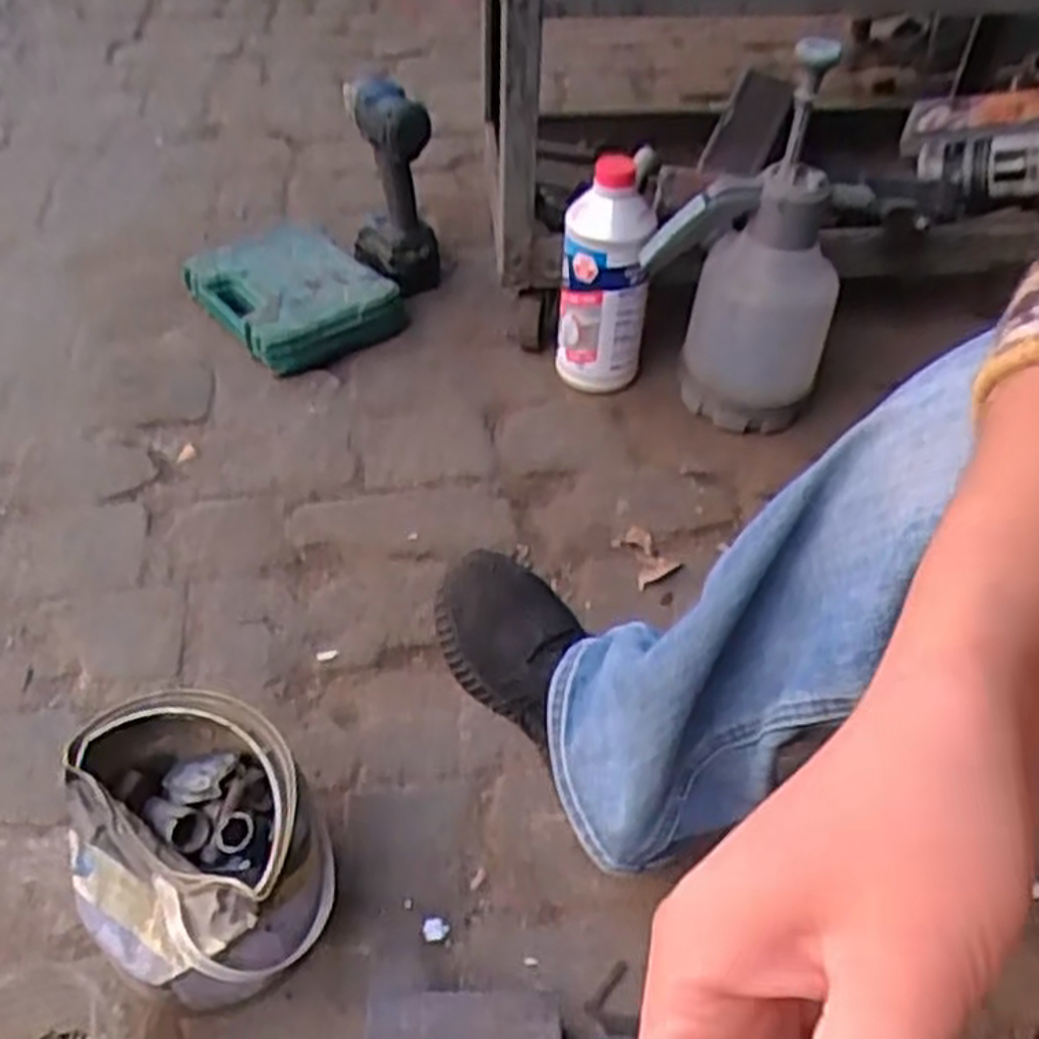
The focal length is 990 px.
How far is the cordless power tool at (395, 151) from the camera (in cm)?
114.1
